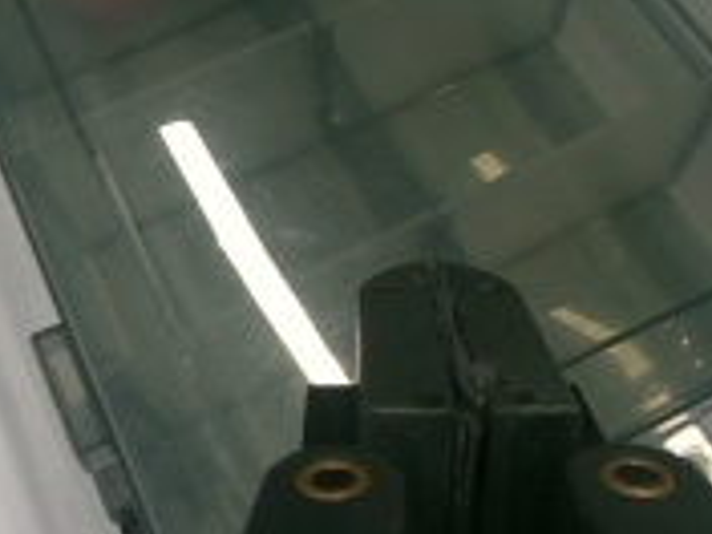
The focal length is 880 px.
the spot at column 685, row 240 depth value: 19.6 cm
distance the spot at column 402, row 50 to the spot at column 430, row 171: 2.9 cm
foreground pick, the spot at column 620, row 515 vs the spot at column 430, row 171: the spot at column 620, row 515
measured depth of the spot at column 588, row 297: 19.1 cm
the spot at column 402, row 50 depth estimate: 19.5 cm
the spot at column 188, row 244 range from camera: 19.6 cm
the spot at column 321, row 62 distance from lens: 18.3 cm
